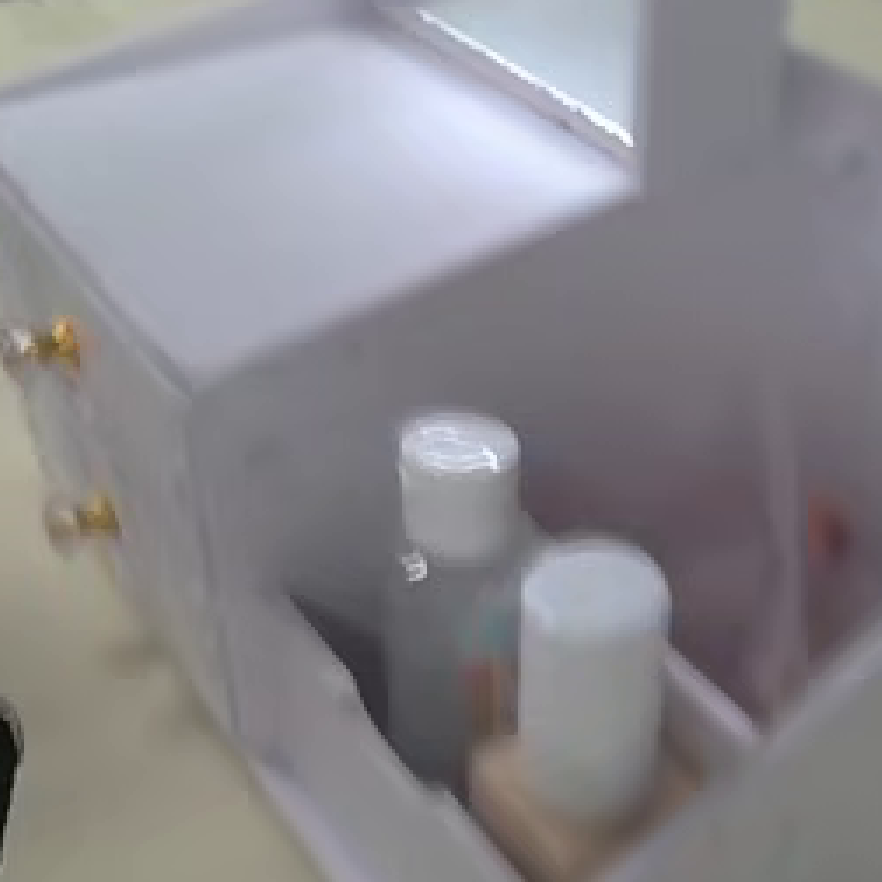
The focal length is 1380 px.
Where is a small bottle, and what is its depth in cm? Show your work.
Location: (582, 782)
Opposite edges: (555, 552), (591, 875)
Size in pixels = sqrt((591 - 555)**2 + (875 - 552)**2) = 325 px
True size ~ 5.7 cm
Depth = focal length * true size / size in pixels = 1380 * 5.7 / 325 = 24.2 cm
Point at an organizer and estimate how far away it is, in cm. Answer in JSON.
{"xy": [278, 246], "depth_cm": 29.7}
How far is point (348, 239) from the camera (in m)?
0.295
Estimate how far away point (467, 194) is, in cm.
30.8
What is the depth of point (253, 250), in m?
0.297
